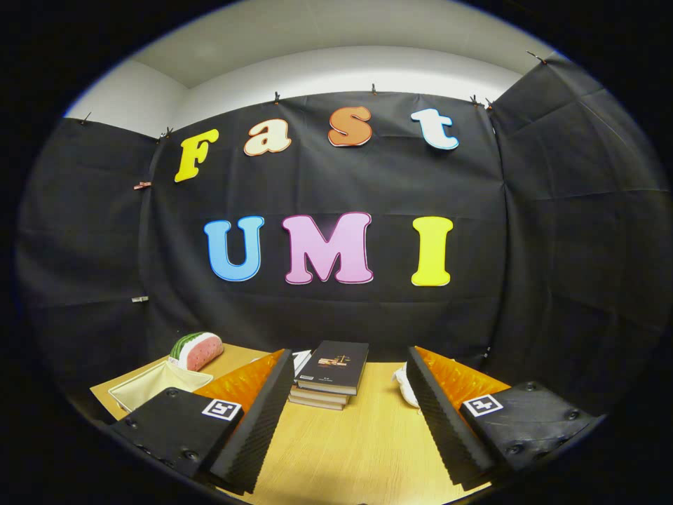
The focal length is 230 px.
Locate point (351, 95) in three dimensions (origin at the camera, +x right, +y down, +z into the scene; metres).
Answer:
(0.056, -0.896, 0.880)

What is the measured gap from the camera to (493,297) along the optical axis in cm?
81.6

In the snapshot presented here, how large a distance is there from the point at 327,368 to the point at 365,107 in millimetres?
1199

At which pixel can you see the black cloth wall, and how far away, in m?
[345, 315], 0.900 m

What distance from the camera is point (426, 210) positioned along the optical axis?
854mm

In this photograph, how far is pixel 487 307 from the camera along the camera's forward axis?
32.29 inches

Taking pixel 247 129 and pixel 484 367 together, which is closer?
pixel 484 367

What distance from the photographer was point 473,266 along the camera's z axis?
0.829 m

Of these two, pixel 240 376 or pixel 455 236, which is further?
pixel 455 236

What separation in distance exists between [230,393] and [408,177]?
3.120 ft

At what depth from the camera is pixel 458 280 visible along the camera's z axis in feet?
2.756

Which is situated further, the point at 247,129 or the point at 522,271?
the point at 247,129

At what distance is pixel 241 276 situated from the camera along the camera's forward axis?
0.976 m

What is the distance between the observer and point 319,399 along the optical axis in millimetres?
493

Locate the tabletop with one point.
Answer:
(352, 455)

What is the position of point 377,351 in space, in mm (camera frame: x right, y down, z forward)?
(169, 482, 881)

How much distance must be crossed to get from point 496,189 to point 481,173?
0.344 ft

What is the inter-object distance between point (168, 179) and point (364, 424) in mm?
1597

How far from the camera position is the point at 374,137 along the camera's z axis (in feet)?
2.867
